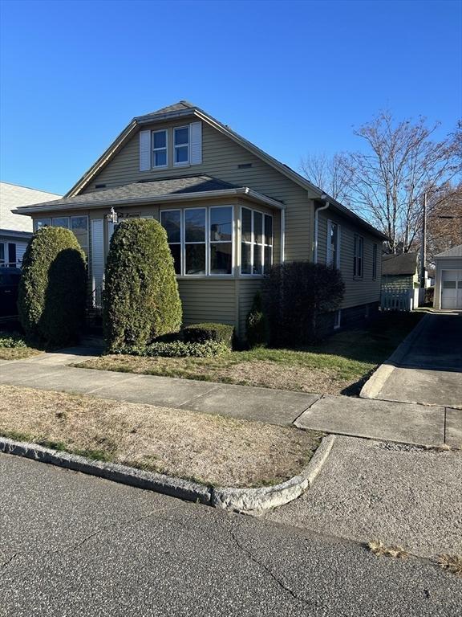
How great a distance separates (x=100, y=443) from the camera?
510 centimetres

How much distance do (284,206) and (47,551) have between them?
11523 millimetres

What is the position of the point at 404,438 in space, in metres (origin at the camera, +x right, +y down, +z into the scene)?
(1.98, 1.48, 5.34)

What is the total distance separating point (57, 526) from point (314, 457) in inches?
96.5

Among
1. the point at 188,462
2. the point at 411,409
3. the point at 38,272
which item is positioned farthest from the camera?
the point at 38,272

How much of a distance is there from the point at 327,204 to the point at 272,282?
9.51 ft

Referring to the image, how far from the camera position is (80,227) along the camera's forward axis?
47.8ft

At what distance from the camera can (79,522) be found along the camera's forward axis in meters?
3.63

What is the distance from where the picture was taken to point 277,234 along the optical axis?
45.1 ft

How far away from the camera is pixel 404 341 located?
1355 cm

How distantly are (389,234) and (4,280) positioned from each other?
108ft

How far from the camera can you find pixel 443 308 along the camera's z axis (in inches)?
1157

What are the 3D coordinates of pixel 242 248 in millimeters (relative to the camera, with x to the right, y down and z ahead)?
(308, -1583, 12414)

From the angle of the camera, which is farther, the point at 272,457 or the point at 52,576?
the point at 272,457

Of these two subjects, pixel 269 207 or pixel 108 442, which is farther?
pixel 269 207

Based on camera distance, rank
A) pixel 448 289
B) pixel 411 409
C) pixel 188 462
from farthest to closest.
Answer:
1. pixel 448 289
2. pixel 411 409
3. pixel 188 462

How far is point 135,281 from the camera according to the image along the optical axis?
11000mm

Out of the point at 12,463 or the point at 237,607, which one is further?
the point at 12,463

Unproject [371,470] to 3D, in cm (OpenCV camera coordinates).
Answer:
(135, 155, 451)

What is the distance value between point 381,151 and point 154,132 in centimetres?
2835

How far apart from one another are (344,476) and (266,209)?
9.88 meters

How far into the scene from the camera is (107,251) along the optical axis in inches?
553

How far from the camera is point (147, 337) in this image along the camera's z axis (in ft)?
36.8
